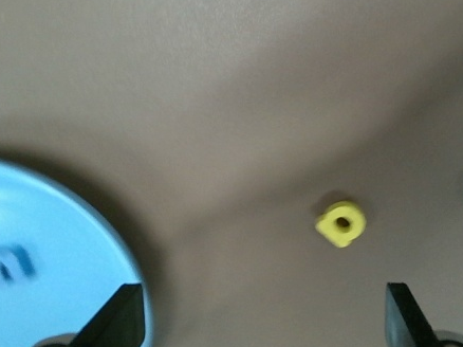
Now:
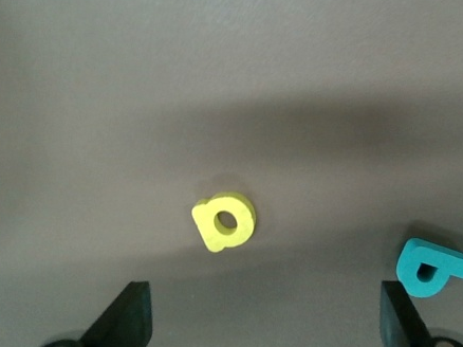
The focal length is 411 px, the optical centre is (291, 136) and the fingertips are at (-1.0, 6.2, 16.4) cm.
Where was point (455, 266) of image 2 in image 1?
out of view
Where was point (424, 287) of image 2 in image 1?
out of view
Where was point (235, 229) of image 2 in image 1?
[352, 226]
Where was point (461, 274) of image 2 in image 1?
out of view
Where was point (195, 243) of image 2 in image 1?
[328, 247]
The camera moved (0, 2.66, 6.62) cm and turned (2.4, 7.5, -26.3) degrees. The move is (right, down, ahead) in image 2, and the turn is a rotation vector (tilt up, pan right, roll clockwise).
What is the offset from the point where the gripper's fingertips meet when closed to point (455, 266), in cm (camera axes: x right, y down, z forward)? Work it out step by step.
Same point in image 1: out of view, so can't triangulate
Depth ≈ 18.6 cm
Right of the camera = (x - centre x) * depth / focal length = (455 - 291) * 18.6 / 411 = 7.4 cm
Down from the camera = (y - centre y) * depth / focal length = (266 - 136) * 18.6 / 411 = 5.9 cm
Offset = (right, down, depth) - fingertips = (7.4, 5.9, 18.6) - (-1.0, 6.2, 16.4) = (8.4, -0.3, 2.2) cm
If I closed now, would that point be between the fingertips? no
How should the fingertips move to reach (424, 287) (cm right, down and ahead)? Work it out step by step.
Same point in image 1: out of view, so can't triangulate
Depth ≈ 18.9 cm
Right of the camera = (x - centre x) * depth / focal length = (424 - 291) * 18.9 / 411 = 6.1 cm
Down from the camera = (y - centre y) * depth / focal length = (287 - 136) * 18.9 / 411 = 6.9 cm
Offset = (right, down, depth) - fingertips = (6.1, 6.9, 18.9) - (-1.0, 6.2, 16.4) = (7.1, 0.7, 2.5) cm
If I closed now, would that point be between the fingertips? no
